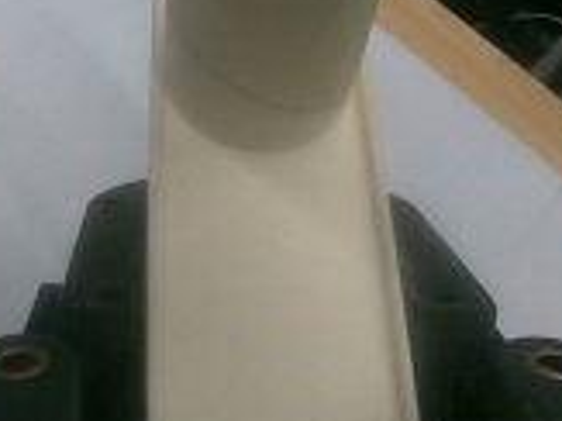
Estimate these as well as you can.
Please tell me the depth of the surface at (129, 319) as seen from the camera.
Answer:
7.9 cm
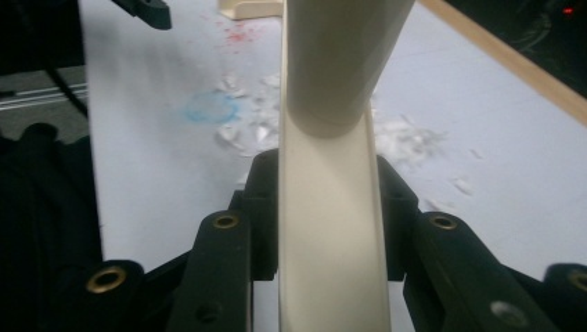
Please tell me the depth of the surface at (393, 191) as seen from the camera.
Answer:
8.5 cm
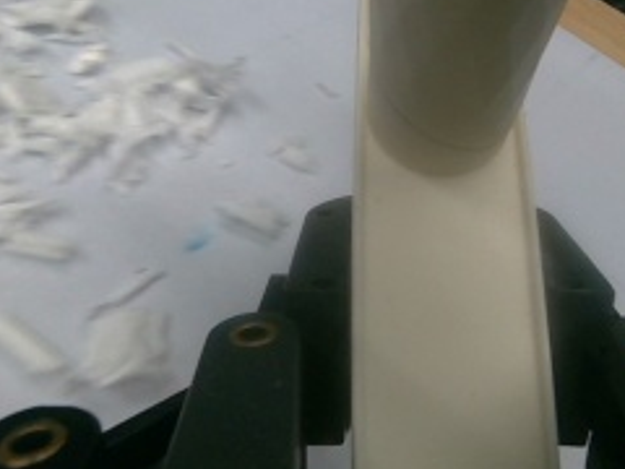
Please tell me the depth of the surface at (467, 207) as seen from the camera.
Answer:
8.6 cm
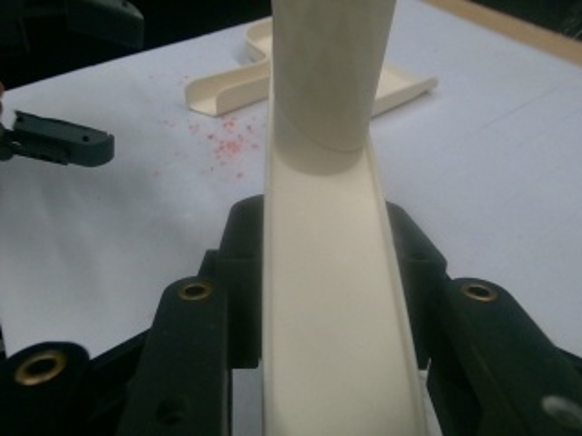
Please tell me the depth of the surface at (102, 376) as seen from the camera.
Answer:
6.4 cm
